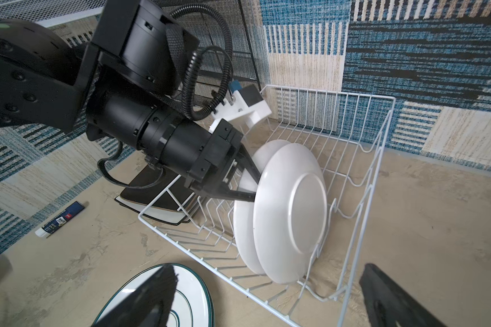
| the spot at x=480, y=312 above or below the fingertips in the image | below |
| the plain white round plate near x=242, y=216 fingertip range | 14.9 cm |
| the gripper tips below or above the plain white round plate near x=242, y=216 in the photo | below |
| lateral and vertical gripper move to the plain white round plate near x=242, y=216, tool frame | left: 3.1 cm / down: 7.0 cm |
